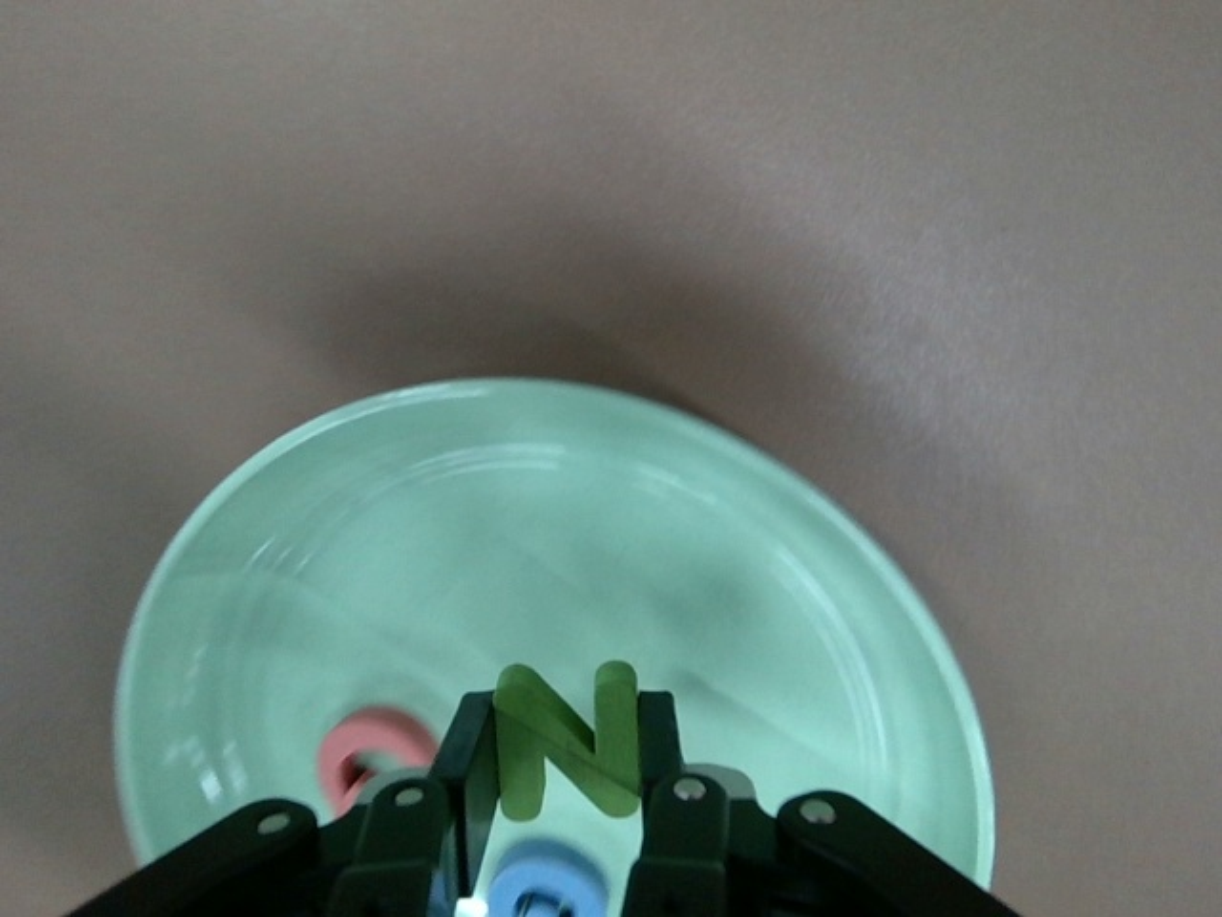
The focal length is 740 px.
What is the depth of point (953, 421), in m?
0.159
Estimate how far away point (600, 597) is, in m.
0.174
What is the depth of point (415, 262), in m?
0.169
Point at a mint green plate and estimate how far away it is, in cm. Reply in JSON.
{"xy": [434, 535], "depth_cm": 17.7}
